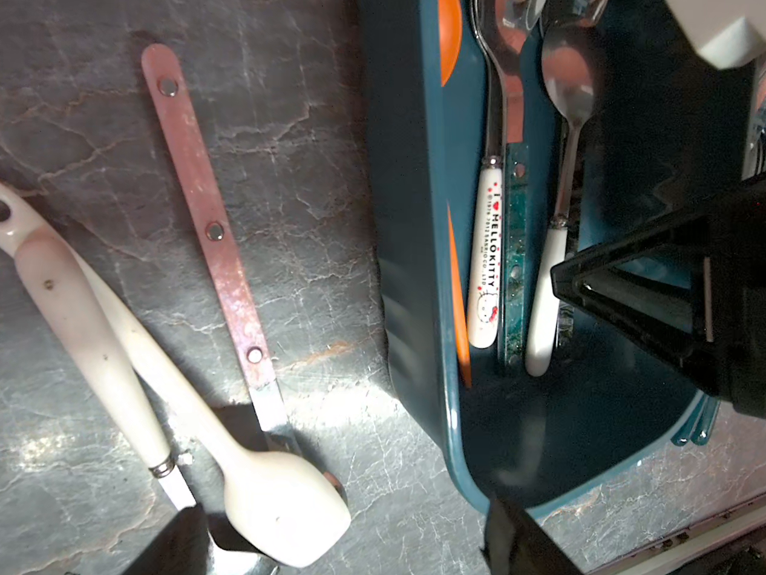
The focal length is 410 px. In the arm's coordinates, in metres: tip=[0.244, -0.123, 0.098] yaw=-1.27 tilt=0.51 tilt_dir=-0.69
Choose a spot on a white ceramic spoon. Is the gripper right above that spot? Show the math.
White ceramic spoon: at (287, 511)
Where the gripper would land: (268, 390)
Error right in the image ≈ 0.002 m
Error up in the image ≈ -0.040 m
Image right, in the arm's axes = (cos(yaw), sin(yaw)) = (cos(-1.27), sin(-1.27)) = (0.296, -0.955)
Image up, in the arm's axes = (-sin(yaw), cos(yaw)) = (0.955, 0.296)
Move = error right · image right + error up · image up = 0.002 · (0.296, -0.955) + (-0.040) · (0.955, 0.296) = (-0.038, -0.014) m
New position = tip + move = (0.244, -0.123) + (-0.038, -0.014) = (0.206, -0.137) m
Length of the move = √((-0.038)² + (-0.014)²) = 0.040 m
Lined up (within 0.02 m)? 0.040 ≥ 0.02, so no
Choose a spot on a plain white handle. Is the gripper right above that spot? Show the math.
Plain white handle: at (545, 304)
Where the gripper would land: (268, 390)
Error right in the image ≈ 0.150 m
Error up in the image ≈ 0.020 m
Image right, in the arm's axes = (cos(yaw), sin(yaw)) = (cos(-1.27), sin(-1.27)) = (0.296, -0.955)
Image up, in the arm's axes = (-sin(yaw), cos(yaw)) = (0.955, 0.296)
Move = error right · image right + error up · image up = 0.150 · (0.296, -0.955) + 0.020 · (0.955, 0.296) = (0.064, -0.137) m
New position = tip + move = (0.244, -0.123) + (0.064, -0.137) = (0.308, -0.260) m
Length of the move = √(0.064² + (-0.137)²) = 0.151 m
Lined up (within 0.02 m)? 0.151 ≥ 0.02, so no
